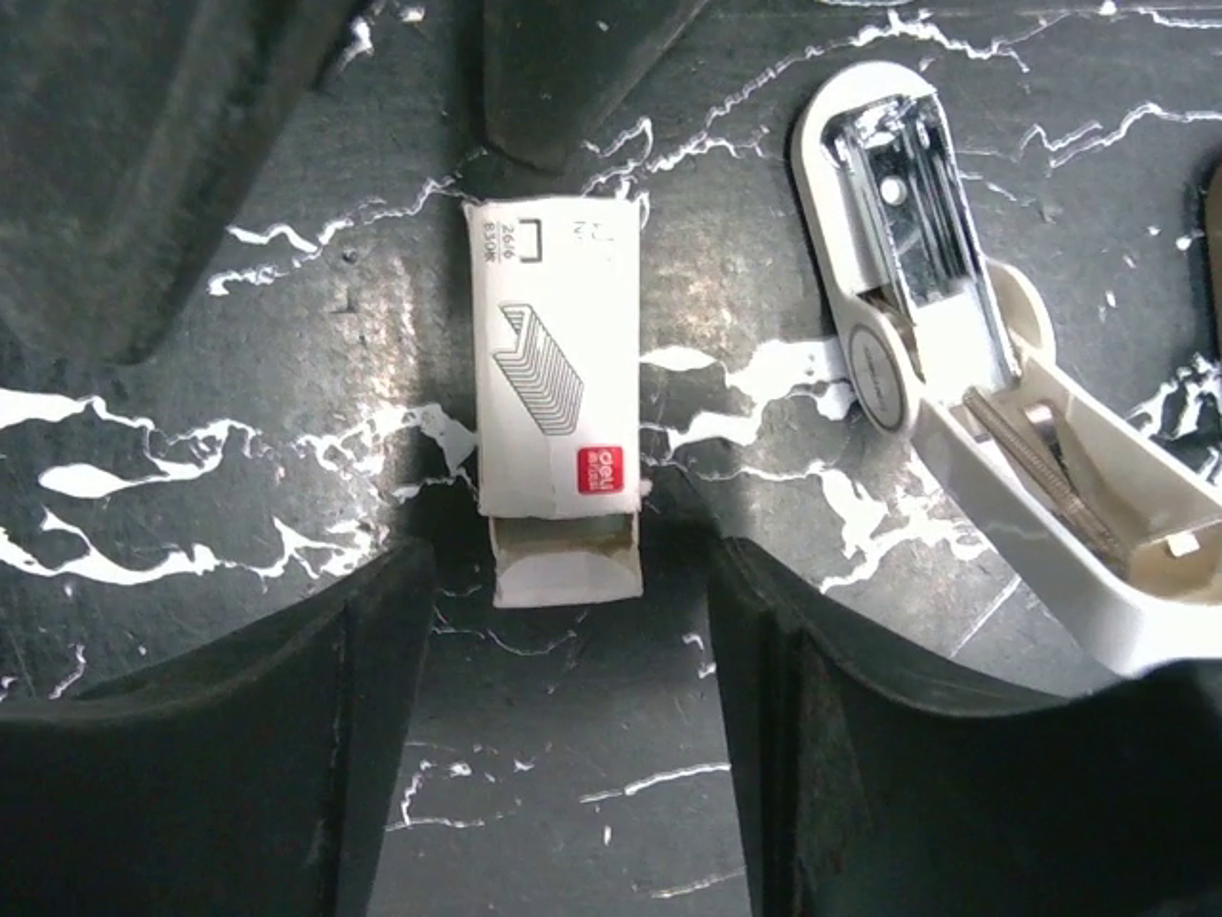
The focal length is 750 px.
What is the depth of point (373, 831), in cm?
10.8
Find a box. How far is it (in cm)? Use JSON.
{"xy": [554, 258], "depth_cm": 12.4}
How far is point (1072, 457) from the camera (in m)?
0.117
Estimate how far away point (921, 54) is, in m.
0.141
